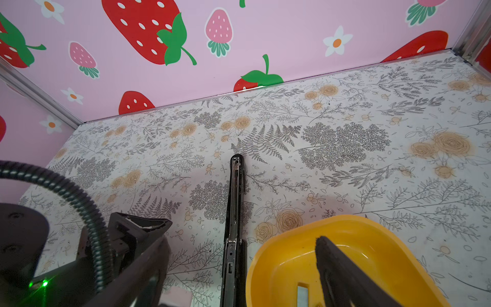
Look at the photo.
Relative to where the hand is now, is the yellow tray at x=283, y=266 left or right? right
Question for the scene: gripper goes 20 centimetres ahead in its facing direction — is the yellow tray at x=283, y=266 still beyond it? no
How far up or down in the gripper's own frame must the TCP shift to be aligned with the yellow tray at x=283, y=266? down by 14.7 centimetres
